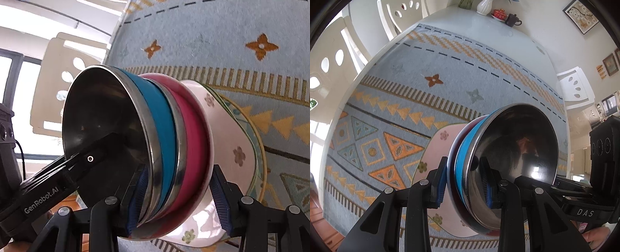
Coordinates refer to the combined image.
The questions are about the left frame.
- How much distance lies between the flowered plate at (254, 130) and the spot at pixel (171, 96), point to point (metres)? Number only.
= 0.087
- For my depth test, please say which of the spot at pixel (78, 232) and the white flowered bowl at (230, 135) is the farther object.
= white flowered bowl at (230, 135)
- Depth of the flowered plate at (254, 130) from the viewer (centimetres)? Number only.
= 13.1
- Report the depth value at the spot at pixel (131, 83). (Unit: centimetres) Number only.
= 9.3
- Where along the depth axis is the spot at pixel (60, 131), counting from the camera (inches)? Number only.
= 20.5
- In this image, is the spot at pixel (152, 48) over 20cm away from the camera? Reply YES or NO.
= YES
